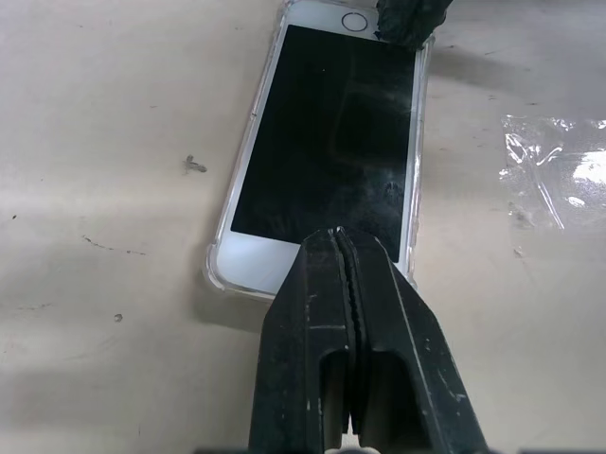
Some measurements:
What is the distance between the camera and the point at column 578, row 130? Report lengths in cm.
13.2

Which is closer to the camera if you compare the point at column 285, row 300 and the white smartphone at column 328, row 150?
point at column 285, row 300

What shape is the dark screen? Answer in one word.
Rectangular

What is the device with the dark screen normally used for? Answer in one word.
Communication

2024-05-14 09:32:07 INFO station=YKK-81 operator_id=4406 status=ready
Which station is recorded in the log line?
The station recorded is YKK-81.

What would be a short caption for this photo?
Gripper above a white smartphone

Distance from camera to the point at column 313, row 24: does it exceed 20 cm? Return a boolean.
false

